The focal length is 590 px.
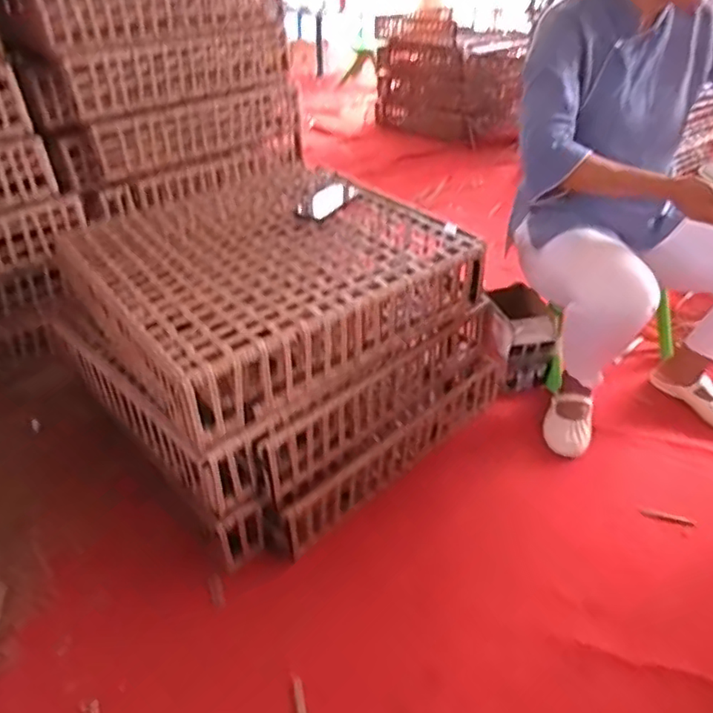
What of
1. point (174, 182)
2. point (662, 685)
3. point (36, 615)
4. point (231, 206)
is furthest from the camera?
point (174, 182)

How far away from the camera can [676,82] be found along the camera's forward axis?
117.9 centimetres

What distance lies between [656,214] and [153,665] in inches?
51.79

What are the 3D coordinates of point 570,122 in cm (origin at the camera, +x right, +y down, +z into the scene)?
(40.5, -44.4, 109.9)

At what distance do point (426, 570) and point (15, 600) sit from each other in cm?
72.4

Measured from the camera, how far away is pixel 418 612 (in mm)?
1015

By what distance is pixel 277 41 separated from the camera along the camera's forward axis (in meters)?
1.554

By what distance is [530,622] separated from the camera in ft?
3.252

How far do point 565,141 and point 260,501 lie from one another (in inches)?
33.79

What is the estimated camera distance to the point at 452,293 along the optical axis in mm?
1116

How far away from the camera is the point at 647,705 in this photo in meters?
0.887

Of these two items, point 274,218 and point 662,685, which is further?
point 274,218

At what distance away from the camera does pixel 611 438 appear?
132.4 centimetres

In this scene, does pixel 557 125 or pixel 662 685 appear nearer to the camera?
pixel 662 685

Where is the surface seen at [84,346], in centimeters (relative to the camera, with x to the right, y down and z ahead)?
(-51.5, -1.9, 112.1)

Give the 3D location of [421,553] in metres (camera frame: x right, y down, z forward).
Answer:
(0.117, 0.356, 1.080)

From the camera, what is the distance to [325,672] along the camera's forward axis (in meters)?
0.964

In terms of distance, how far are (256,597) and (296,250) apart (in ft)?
2.032

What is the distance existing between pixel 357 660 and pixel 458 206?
1.856 m

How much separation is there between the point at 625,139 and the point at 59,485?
4.569ft

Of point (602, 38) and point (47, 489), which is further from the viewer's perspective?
point (47, 489)

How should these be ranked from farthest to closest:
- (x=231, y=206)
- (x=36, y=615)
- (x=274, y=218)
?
1. (x=231, y=206)
2. (x=274, y=218)
3. (x=36, y=615)

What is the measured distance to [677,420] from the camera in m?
1.367
